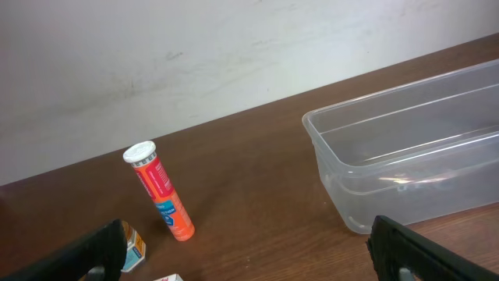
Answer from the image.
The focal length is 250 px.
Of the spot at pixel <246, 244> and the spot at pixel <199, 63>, the spot at pixel <199, 63> is higher.
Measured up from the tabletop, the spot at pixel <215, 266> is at 0.000 meters.
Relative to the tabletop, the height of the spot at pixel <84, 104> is 0.128 meters.
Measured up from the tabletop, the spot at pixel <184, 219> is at 0.033 meters.
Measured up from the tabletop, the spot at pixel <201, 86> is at 0.087 meters.
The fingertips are 0.171 meters off the tabletop.
